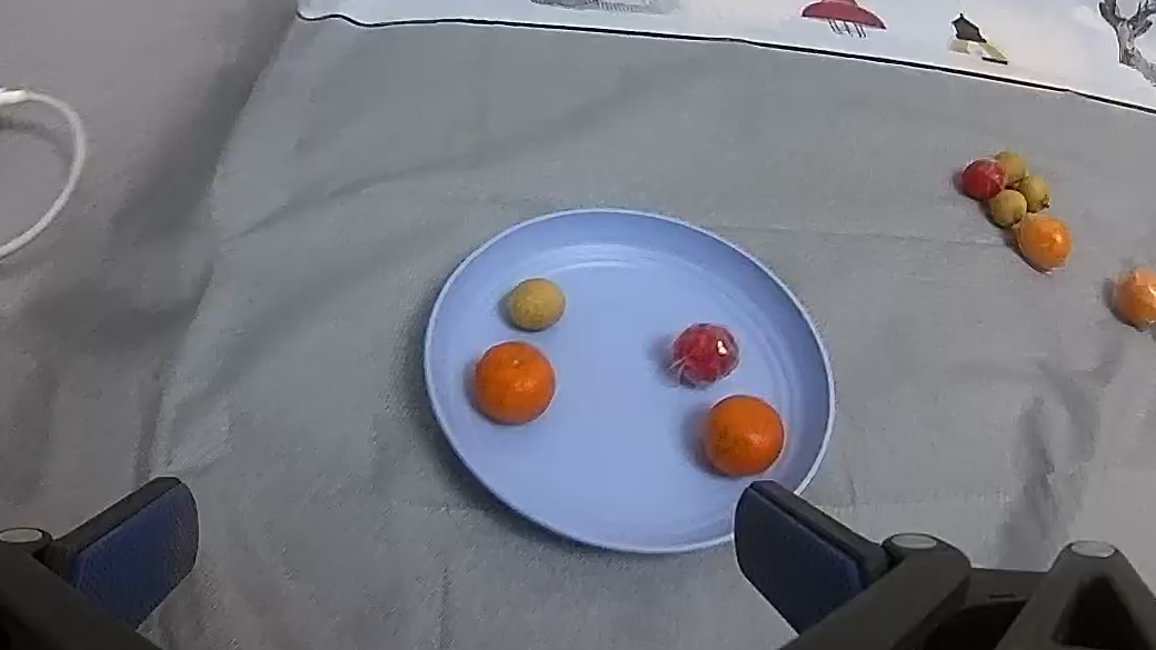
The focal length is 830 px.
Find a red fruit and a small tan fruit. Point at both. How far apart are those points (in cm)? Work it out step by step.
Red fruit: pixel (705, 352), depth ≈ 38.2 cm
Small tan fruit: pixel (532, 302), depth ≈ 40.5 cm
Offset in the image plane ≈ 8.4 cm
Depth offset = 40.5 − 38.2 = 2.3 cm
Distance = √(offset in the image plane² + depth offset²) = √(8.4² + 2.3²) = 8.7 cm
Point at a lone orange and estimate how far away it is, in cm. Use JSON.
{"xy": [1142, 297], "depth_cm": 41.7}
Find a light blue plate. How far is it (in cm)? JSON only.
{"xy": [608, 269], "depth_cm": 43.8}
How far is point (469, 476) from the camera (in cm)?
36.0
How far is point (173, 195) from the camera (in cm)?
37.7
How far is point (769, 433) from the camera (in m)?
0.35
